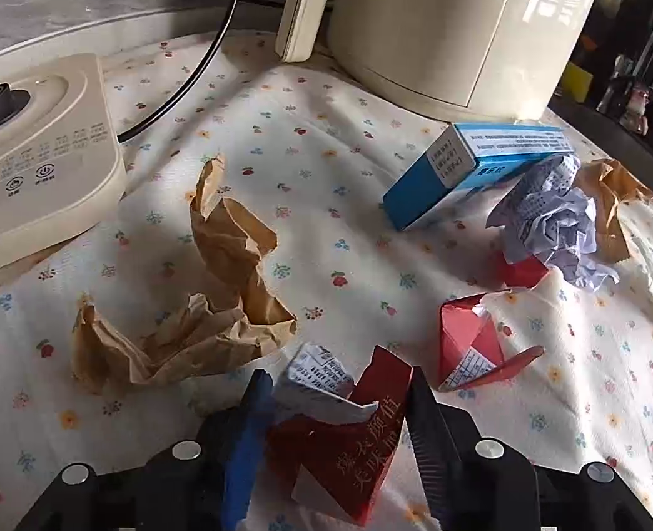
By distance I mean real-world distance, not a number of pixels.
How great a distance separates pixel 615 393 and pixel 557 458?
0.065m

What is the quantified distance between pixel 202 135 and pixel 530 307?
0.207 metres

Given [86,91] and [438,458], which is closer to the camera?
[438,458]

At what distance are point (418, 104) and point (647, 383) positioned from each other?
0.254 metres

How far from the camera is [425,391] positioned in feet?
0.341

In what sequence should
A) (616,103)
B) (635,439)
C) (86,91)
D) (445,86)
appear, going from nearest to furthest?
(635,439) < (86,91) < (445,86) < (616,103)

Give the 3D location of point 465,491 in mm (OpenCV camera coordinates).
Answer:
(29, 47, 66)

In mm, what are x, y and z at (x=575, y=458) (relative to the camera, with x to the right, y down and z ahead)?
(104, 79, 121)

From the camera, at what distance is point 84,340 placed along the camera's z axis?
0.329 ft

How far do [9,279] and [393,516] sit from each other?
0.180 meters

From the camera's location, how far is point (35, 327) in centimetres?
12.0

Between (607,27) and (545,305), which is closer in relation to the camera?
(545,305)

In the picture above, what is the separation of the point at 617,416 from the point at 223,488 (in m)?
0.184

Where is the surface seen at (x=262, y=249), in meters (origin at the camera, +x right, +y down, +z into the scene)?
(-0.023, -0.006, 0.138)

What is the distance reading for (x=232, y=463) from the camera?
75 millimetres

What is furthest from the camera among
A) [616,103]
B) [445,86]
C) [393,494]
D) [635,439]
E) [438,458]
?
[616,103]

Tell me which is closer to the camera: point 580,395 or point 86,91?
point 580,395

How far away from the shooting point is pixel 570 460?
0.120 m

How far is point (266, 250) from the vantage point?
5.45 inches

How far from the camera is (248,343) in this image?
4.41 inches

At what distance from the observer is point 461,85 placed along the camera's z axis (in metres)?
0.257

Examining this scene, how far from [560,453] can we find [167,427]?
0.496 feet

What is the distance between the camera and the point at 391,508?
106mm
